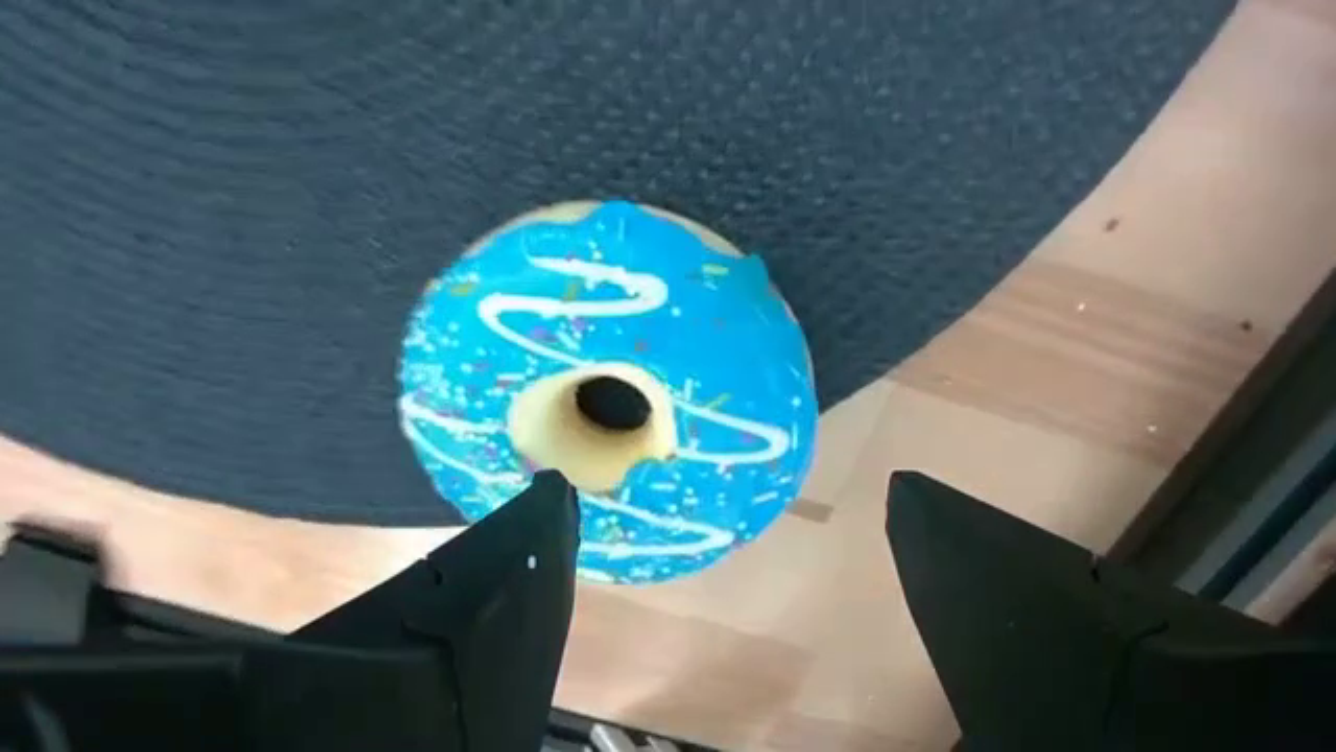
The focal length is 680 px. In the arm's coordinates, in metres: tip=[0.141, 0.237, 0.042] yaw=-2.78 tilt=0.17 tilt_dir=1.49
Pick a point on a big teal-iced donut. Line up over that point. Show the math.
Big teal-iced donut: at (606, 418)
Spot straight below the gripper: (735, 438)
Gap right in the picture: about -0.026 m
Gap up in the picture: about -0.005 m (as if seen from straight overhead; perspective puts the point's pixel above the landing spot)
Picture right, in the arm's axes = (cos(yaw), sin(yaw)) = (cos(-2.78), sin(-2.78)) = (-0.935, -0.354)
Picture up, in the arm's axes = (-sin(yaw), cos(yaw)) = (0.354, -0.935)
Move = gap right * picture right + gap up * picture up = -0.026 * (-0.935, -0.354) + (-0.005) * (0.354, -0.935) = (0.023, 0.014) m
Target = tip + move = (0.141, 0.237) + (0.023, 0.014) = (0.164, 0.251) m
Length of the move = sqrt(0.023^2 + 0.014^2) = 0.027 m
Lined up already (within 0.02 m)? 0.027 >= 0.02, so no
